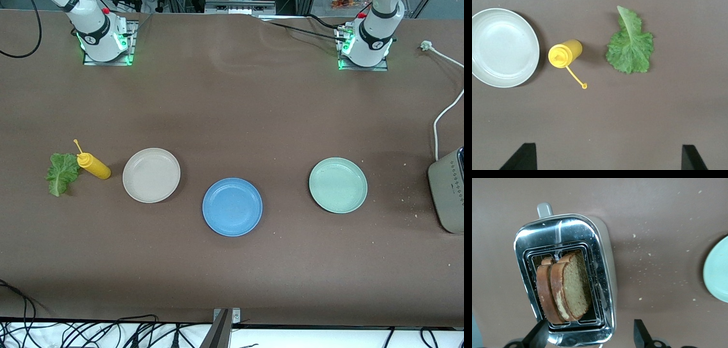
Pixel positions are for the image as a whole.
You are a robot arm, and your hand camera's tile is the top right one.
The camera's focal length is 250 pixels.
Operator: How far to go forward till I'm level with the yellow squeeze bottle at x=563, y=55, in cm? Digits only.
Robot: 32.4
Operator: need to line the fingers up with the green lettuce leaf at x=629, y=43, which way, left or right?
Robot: right
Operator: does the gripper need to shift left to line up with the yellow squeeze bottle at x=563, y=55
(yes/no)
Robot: yes
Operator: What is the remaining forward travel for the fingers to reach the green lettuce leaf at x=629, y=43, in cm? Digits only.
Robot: 44.6
